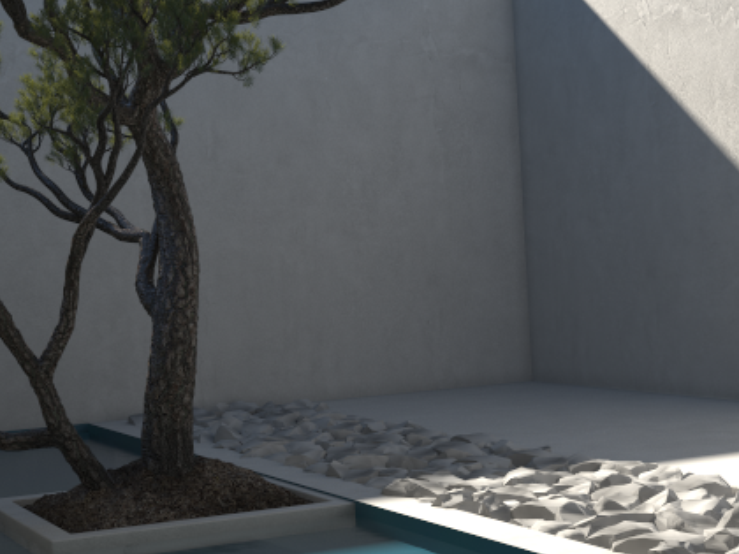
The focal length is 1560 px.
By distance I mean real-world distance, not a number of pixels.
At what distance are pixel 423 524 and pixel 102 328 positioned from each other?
151 inches

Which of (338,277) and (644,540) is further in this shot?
(338,277)

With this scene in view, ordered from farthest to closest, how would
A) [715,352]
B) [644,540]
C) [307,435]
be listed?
[715,352] → [307,435] → [644,540]

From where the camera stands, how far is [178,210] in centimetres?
530

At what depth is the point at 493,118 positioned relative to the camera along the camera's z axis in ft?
30.1

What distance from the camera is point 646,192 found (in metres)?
8.13

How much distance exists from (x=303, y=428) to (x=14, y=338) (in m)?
2.40

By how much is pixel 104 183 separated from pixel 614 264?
4.23 metres

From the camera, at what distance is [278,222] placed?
8.58 metres

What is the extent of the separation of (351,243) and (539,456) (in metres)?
3.23

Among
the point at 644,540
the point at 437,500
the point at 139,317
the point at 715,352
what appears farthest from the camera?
the point at 139,317

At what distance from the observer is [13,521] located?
5163 millimetres

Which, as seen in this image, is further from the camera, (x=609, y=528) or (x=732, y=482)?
(x=732, y=482)

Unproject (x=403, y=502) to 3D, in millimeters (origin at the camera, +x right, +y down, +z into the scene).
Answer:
(110, 725, 5021)

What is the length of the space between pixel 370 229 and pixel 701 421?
8.66 ft

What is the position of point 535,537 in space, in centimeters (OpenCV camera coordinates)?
(46, 72, 430)

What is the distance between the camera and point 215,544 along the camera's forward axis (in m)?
4.71

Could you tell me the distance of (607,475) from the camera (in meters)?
5.26

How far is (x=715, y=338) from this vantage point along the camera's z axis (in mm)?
7691

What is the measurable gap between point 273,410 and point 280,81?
1881 millimetres

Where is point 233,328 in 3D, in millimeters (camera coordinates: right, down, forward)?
(-742, 277, 8463)

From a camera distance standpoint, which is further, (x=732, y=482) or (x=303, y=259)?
(x=303, y=259)

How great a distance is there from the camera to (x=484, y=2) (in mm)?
9154
